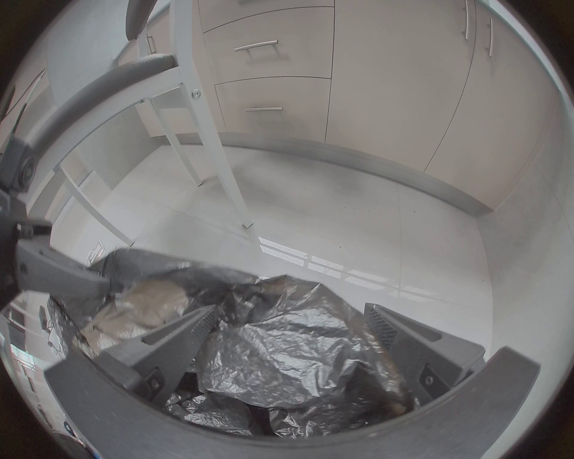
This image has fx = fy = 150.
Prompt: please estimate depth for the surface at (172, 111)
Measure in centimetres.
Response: 58.8 centimeters

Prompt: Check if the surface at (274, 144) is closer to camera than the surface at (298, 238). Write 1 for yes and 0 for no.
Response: 0

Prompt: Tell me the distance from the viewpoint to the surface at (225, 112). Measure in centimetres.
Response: 53.5 centimeters

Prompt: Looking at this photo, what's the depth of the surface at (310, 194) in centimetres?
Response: 52.5 centimeters

